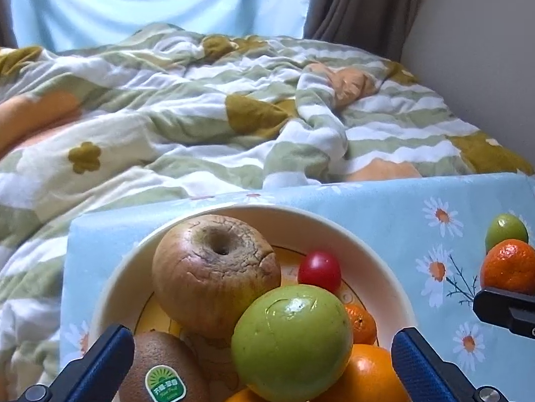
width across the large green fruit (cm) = 5.2
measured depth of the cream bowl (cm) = 19.5
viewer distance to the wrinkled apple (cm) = 14.5
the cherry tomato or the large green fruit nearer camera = large green fruit
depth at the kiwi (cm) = 13.4
